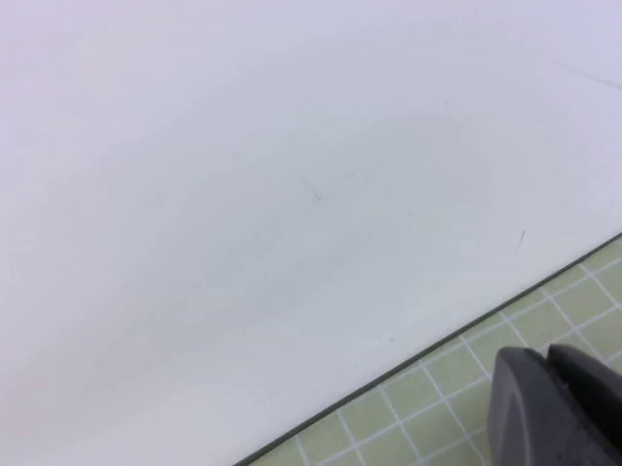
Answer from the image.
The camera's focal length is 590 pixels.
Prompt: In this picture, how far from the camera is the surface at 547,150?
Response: 0.491 m

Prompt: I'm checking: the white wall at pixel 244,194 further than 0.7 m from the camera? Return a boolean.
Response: false

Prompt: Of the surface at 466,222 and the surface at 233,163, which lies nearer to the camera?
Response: the surface at 233,163

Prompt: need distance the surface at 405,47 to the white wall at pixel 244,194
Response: 0.135 m

